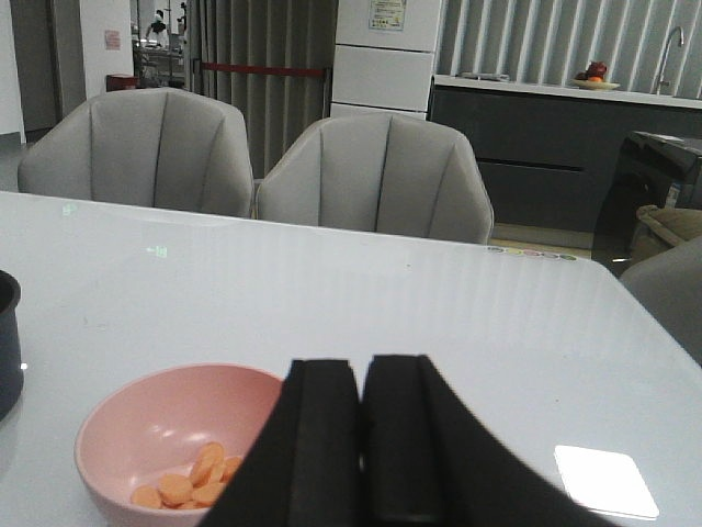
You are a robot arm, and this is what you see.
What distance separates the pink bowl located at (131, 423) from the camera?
35.2 cm.
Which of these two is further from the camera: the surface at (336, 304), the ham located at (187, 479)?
The surface at (336, 304).
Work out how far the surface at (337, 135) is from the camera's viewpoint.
116.9 cm.
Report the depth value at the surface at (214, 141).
116.6 cm.
